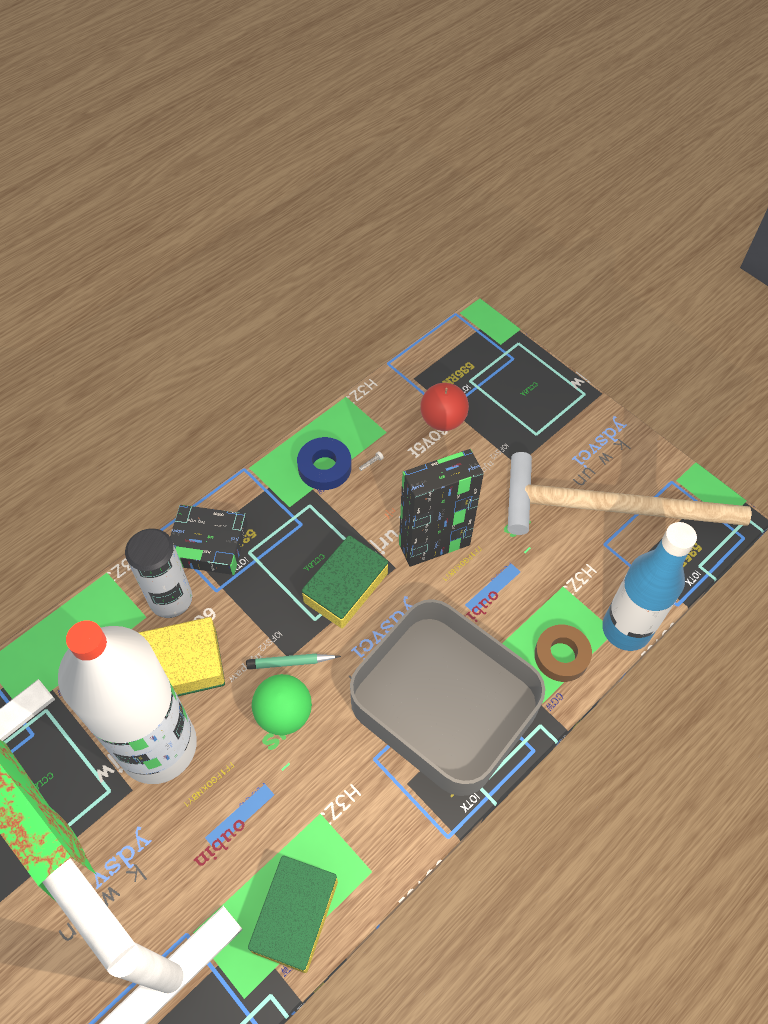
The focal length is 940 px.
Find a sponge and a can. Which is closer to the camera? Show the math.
Sponge: pixel (293, 914), depth ≈ 93.3 cm
Can: pixel (159, 572), depth ≈ 103.1 cm
Compare the depths: 93.3 < 103.1
Closer: sponge
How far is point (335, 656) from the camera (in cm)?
110.3
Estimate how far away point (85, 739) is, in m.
1.058
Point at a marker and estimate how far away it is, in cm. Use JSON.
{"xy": [288, 661], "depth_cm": 109.6}
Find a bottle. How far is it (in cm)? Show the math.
Position in the image: (126, 701)
Edges: (90, 730), (162, 669)
Size in the image = √((162 - 90)² + (730 - 669)²) = 94 px
Real size ≈ 8.6 cm
Distance = focal length × real size / size in the image = 940 × 8.6 / 94 = 86.0 cm
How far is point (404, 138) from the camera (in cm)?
279.3
